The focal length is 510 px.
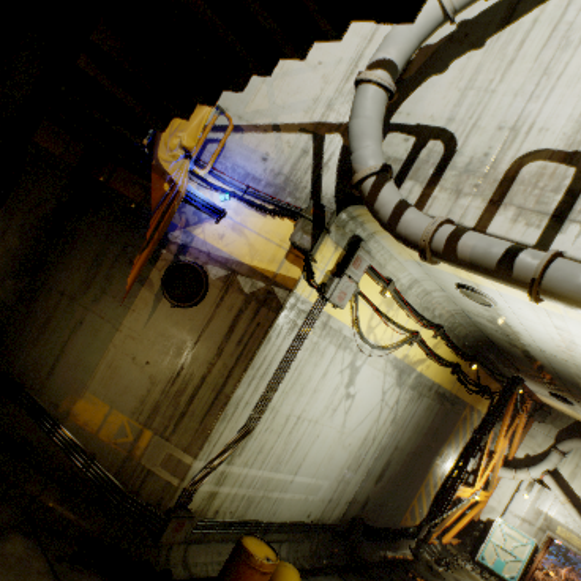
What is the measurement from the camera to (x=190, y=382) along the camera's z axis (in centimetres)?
859

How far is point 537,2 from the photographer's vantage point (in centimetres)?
777

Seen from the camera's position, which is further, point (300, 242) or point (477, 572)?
point (477, 572)

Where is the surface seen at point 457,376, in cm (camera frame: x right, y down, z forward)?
(479, 249, 1456)

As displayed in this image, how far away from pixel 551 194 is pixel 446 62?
317cm

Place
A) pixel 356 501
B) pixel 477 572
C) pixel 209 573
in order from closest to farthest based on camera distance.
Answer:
pixel 209 573 → pixel 356 501 → pixel 477 572

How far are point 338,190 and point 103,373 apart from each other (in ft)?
16.9

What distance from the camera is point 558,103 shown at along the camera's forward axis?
6969 mm

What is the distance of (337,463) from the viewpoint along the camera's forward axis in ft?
38.4

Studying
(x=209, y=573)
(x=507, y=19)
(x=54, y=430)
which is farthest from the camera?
(x=209, y=573)

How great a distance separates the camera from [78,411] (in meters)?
8.70

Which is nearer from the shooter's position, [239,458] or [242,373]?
[242,373]

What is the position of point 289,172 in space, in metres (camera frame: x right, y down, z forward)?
(-0.02, -2.02, 8.80)

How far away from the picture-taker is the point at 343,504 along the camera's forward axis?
12.7m

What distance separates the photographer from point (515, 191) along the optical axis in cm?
685

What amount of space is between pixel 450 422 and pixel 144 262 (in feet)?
37.4

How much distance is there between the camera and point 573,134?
263 inches

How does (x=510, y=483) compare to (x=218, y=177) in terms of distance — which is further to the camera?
(x=510, y=483)

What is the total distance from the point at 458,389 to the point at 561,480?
964 cm

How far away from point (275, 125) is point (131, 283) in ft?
12.1

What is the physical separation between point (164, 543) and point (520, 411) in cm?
1599

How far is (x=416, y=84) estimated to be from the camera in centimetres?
856

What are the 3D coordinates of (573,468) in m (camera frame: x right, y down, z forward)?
(11.53, 7.25, 20.55)
